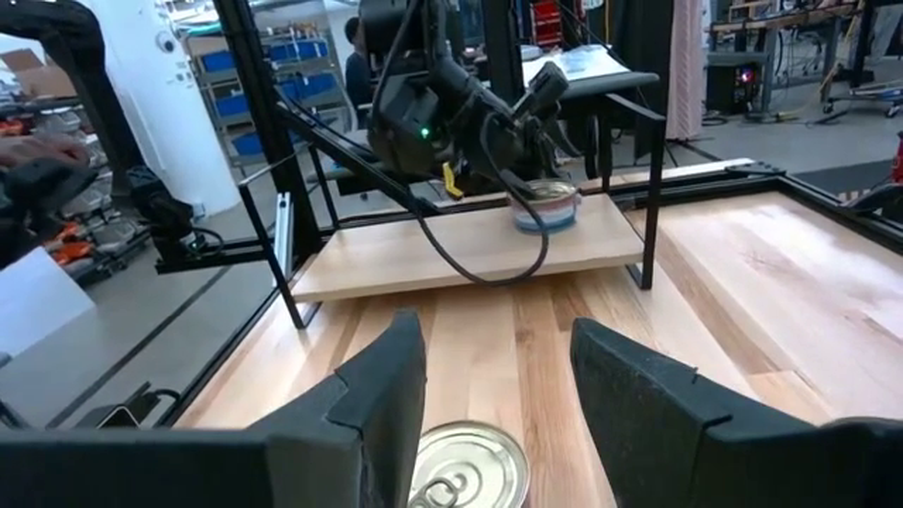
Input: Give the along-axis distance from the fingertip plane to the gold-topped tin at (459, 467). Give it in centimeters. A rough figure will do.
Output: 12
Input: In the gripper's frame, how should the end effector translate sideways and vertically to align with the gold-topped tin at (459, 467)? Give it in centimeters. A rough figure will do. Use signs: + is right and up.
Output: -1, -16
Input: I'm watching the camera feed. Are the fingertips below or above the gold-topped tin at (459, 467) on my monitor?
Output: above
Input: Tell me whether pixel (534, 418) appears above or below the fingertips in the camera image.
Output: below
